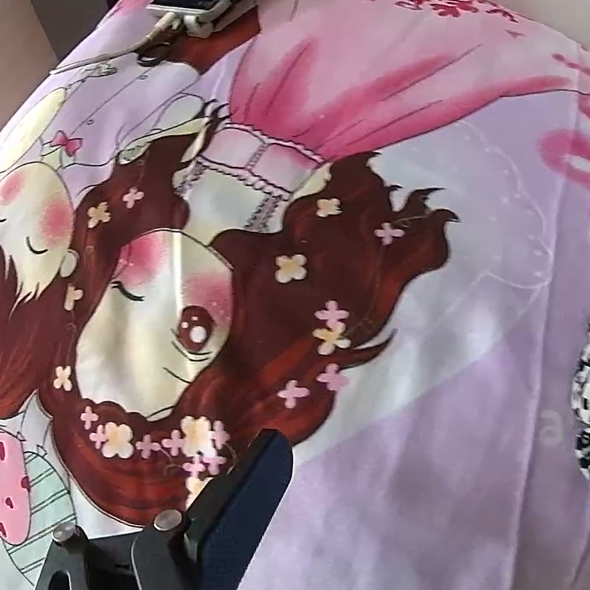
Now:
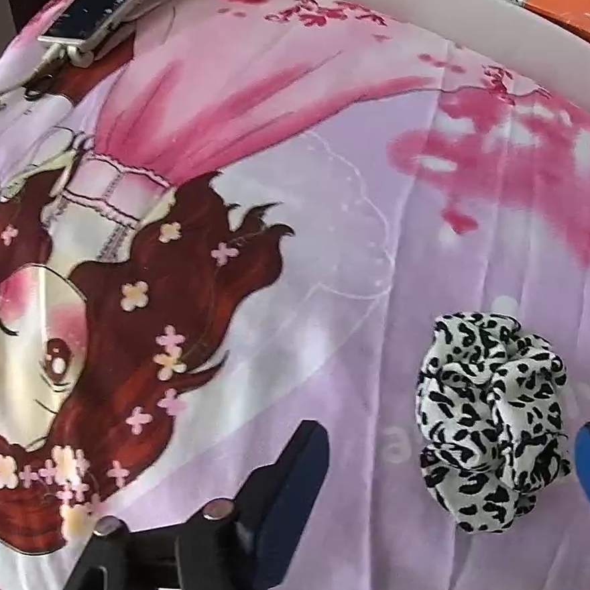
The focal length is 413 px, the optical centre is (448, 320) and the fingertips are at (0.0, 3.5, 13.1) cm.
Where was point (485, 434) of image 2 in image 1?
out of view
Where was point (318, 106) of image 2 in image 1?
[468, 96]
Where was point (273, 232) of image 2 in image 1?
[438, 216]
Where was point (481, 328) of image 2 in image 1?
out of view
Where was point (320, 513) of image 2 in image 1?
[477, 490]
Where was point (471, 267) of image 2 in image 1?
out of view
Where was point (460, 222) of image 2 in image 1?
out of view
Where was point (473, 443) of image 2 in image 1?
out of view
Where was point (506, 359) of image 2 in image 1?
out of view
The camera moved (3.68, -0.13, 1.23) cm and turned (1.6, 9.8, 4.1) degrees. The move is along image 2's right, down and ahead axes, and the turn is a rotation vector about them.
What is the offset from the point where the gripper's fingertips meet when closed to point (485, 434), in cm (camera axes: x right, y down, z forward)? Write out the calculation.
Same point in image 1: out of view, so can't triangulate
Depth ≈ 13.2 cm
Right of the camera ≈ 1.2 cm
Down from the camera ≈ 3.8 cm
Offset = (right, down, depth) - fingertips = (1.2, 3.8, 13.2) - (0.0, 3.5, 13.1) = (1.2, 0.3, 0.1) cm
Between the fingers? yes
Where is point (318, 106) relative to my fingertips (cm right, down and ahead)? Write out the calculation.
Same point in image 1: (468, 96)
Lens distortion: too large to triangulate
Depth ≈ 19.2 cm
Right of the camera ≈ -7.0 cm
Down from the camera ≈ -11.5 cm
Offset = (right, down, depth) - fingertips = (-7.0, -11.5, 19.2) - (0.0, 3.5, 13.1) = (-7.0, -15.0, 6.1) cm
Between the fingers? no
